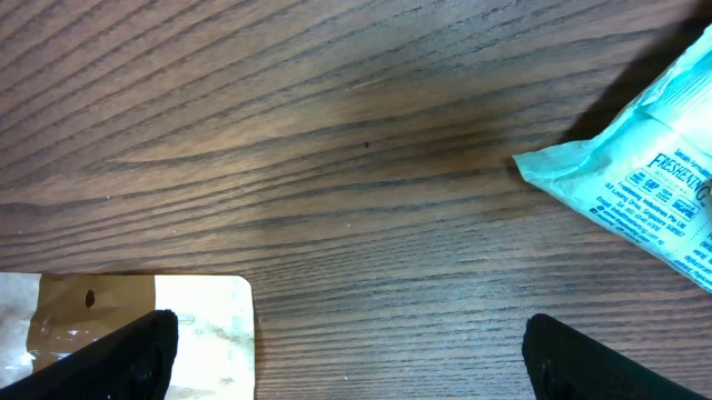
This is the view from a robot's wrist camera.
From this vantage point, how far off is the point at column 344, row 139?
A. 432 millimeters B. 236 millimeters C. 70 millimeters D. 129 millimeters

D

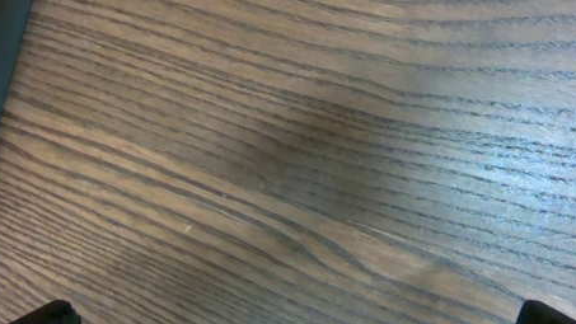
From this vantage point, how far off is the point at column 232, row 90?
A. 83 millimeters B. 333 millimeters C. 166 millimeters D. 667 millimeters

C

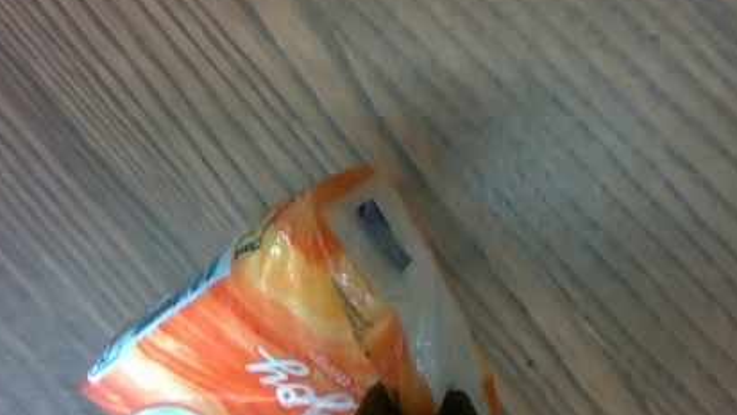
From this vantage point, how far off is the point at column 13, row 269?
A. 92 millimeters B. 177 millimeters

B

